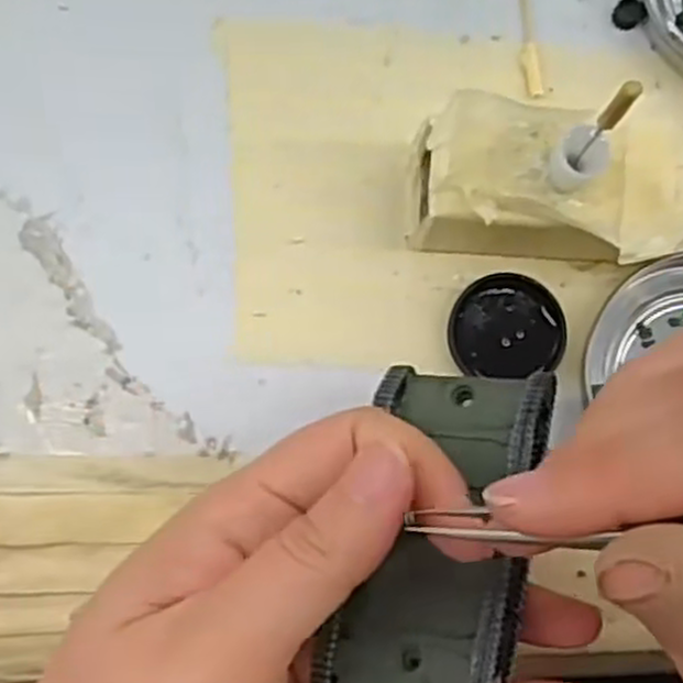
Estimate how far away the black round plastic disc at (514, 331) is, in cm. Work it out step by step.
Edge pixels: (447, 327), (566, 327)
Actual span ≈ 3.7 cm
Span in the image = 566 − 447 = 119 px
Focal length ≈ 860 px
Distance = focal length × actual span / span in the image = 860 × 3.7 / 119 = 26.7 cm
